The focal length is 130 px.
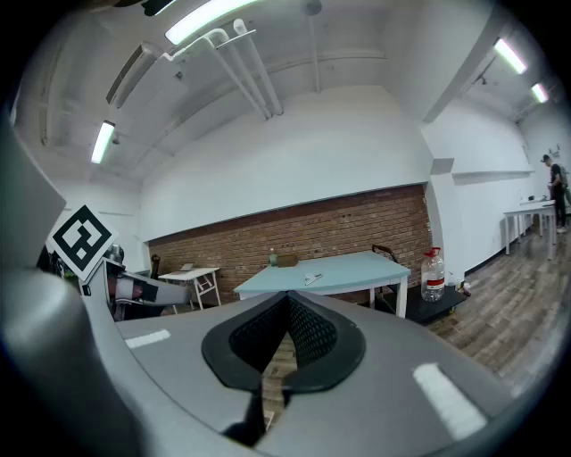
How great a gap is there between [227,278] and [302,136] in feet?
7.12

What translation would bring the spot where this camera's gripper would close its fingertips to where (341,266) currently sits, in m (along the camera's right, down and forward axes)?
(0.449, 0.274, 0.929)

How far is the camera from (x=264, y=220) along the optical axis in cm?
168.4

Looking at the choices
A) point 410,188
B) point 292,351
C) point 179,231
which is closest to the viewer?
point 292,351

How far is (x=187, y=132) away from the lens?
1.77 metres

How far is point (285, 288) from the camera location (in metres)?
0.80

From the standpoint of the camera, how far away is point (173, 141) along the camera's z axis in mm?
1843

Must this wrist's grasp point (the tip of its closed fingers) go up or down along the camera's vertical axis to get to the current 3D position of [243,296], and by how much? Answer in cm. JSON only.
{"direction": "down", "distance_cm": 45.3}

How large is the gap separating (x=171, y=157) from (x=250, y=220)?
7.918 ft

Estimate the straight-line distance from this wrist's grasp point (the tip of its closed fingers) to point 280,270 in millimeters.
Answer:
1201

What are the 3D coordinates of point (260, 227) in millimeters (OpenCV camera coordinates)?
(-335, 8, 1693)

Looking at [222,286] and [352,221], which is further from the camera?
[222,286]

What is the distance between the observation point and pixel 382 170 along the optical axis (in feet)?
3.98

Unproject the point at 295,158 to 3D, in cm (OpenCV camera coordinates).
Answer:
(9.9, -79.1, 146.4)

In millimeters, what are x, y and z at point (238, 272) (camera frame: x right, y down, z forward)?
(-676, 643, 1760)

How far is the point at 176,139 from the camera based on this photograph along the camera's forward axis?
1828 mm

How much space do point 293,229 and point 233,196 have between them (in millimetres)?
897

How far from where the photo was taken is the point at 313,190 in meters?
1.41

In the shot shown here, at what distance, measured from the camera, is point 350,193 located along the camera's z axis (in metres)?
1.31

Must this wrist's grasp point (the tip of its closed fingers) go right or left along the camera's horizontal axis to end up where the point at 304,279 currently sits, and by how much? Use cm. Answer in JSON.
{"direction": "right", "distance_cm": 12.9}

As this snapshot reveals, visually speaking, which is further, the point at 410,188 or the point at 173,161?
the point at 173,161

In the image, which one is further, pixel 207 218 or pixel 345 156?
pixel 207 218

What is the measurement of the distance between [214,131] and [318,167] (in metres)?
1.88

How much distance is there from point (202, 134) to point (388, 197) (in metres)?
3.06

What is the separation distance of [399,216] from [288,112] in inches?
75.84

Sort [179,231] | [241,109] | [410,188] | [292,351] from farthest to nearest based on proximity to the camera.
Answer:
[179,231] > [241,109] > [410,188] > [292,351]

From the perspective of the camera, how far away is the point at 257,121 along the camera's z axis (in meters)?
1.62
